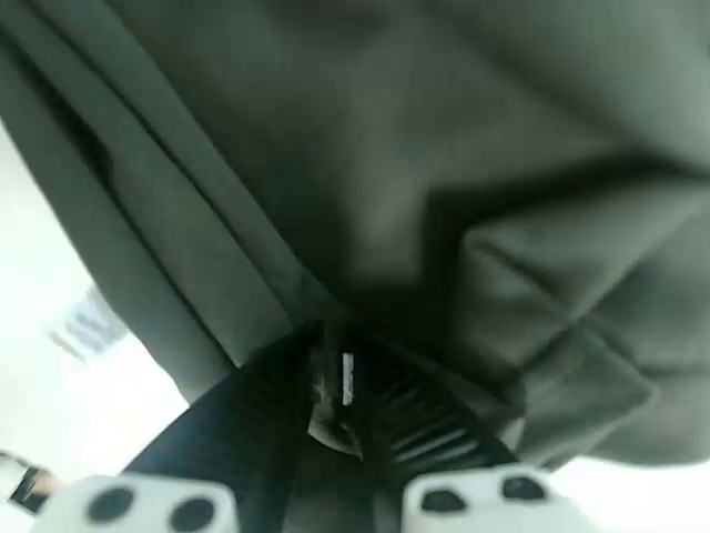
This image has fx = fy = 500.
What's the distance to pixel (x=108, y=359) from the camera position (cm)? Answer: 17.6 cm
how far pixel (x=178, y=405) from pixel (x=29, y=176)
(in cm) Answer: 9.1 cm
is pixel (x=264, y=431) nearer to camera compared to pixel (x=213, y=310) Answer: yes
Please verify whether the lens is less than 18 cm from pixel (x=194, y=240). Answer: yes
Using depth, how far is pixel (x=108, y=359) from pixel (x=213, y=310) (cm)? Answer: 5.3 cm
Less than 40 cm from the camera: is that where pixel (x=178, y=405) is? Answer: yes
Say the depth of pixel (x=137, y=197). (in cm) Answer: 13.9 cm
